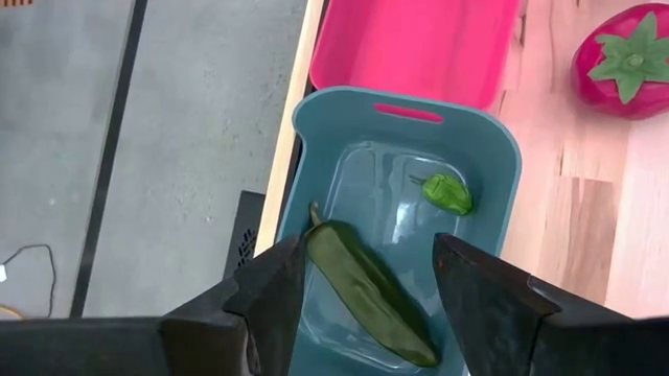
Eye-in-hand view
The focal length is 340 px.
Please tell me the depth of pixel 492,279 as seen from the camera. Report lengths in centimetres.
About 7.3 centimetres

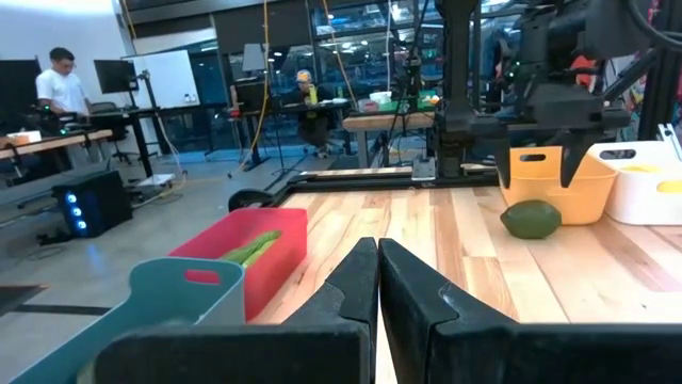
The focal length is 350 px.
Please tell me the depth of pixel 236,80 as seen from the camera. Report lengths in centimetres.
About 389.6 centimetres

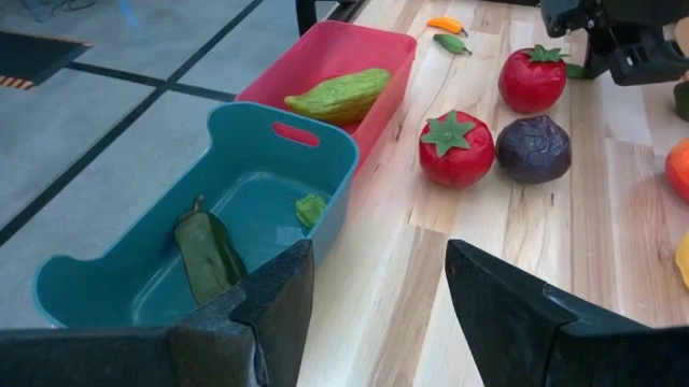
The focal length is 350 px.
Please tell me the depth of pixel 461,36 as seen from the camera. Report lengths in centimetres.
About 51.3 centimetres

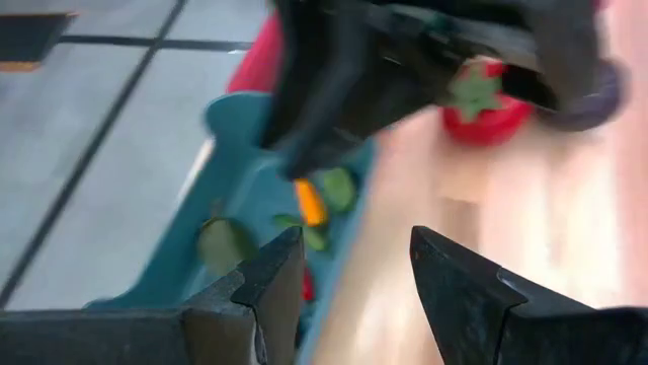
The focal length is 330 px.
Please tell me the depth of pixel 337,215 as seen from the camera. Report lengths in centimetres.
About 27.7 centimetres

